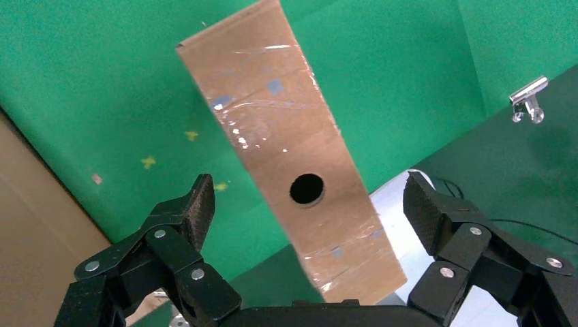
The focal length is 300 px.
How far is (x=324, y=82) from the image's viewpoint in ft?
1.329

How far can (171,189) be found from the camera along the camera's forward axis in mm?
369

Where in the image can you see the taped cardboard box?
(290, 150)
